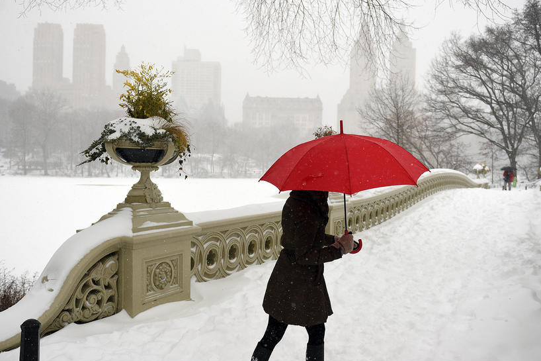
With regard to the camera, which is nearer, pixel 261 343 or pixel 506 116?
pixel 261 343

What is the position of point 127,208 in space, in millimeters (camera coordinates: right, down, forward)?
(-1548, 312, 3970)

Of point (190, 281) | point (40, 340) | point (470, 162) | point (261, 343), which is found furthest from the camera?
point (470, 162)

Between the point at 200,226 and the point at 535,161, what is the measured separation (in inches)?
1588

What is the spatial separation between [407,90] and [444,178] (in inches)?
669

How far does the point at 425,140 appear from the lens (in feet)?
108

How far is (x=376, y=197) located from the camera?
9279 millimetres

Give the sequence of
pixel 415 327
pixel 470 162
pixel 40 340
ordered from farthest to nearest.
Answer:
pixel 470 162 → pixel 415 327 → pixel 40 340

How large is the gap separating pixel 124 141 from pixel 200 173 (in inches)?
1602

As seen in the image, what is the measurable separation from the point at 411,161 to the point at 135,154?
108 inches

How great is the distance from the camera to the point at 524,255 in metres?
6.18

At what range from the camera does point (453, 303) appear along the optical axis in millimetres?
4473

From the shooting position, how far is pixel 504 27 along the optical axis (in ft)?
92.9

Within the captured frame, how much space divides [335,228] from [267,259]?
206cm

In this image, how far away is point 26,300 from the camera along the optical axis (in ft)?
10.3

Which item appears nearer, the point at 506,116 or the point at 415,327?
the point at 415,327

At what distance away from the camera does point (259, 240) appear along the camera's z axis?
5.74 m

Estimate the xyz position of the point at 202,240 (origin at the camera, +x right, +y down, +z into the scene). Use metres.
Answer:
(-0.88, 0.78, 4.70)

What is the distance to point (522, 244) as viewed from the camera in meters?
6.87

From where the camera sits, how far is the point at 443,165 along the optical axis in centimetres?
3707

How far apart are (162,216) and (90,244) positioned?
0.81 m

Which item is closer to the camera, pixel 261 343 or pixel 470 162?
pixel 261 343

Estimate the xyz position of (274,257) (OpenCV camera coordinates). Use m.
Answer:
(0.07, 1.28, 6.00)
